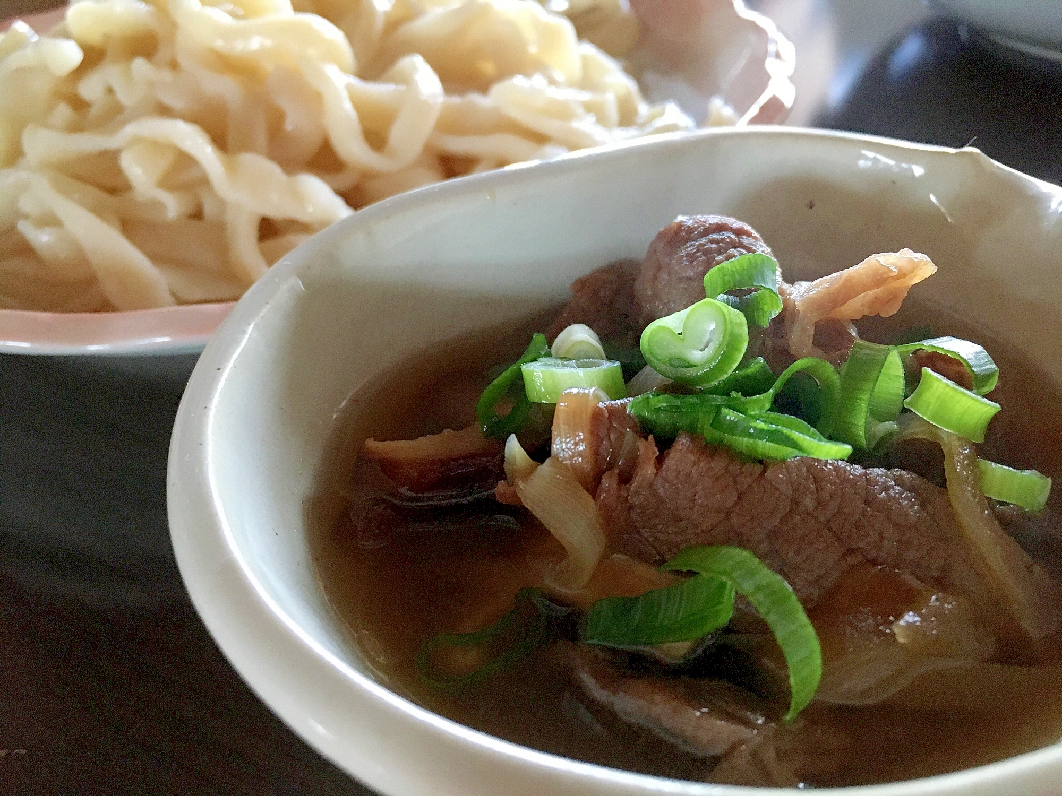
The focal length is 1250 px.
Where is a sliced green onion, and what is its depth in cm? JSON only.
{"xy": [769, 608], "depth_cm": 13.9}
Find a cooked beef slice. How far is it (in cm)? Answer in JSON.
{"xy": [788, 517], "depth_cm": 15.2}
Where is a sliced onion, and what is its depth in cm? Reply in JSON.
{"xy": [565, 520], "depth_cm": 15.6}
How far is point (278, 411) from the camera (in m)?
0.16
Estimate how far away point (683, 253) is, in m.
0.18
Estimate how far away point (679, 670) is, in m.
0.15
